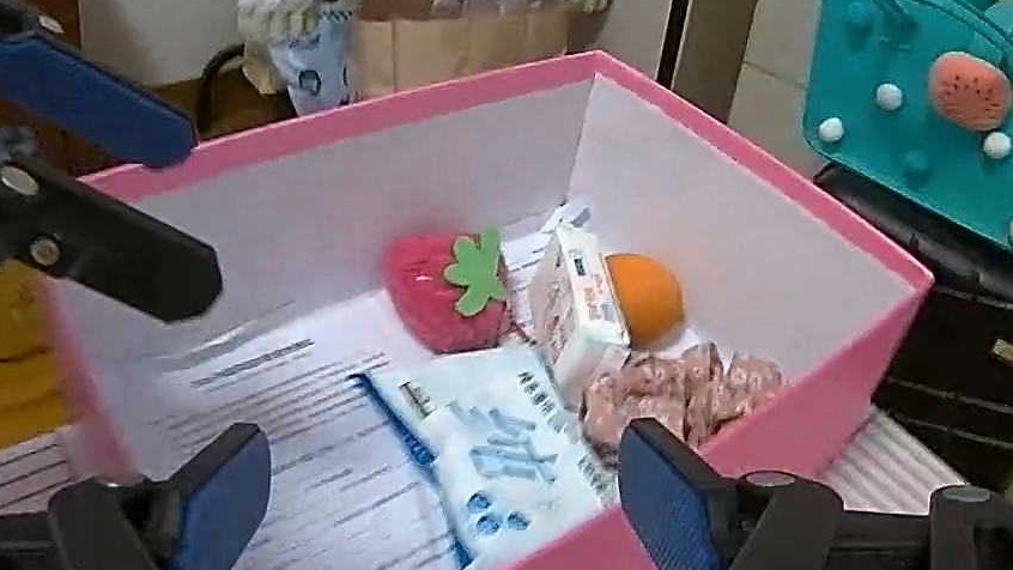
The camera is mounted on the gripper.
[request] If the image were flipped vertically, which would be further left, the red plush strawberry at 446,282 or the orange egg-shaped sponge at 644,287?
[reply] The red plush strawberry
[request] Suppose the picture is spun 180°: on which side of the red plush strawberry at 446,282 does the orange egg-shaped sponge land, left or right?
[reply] Left
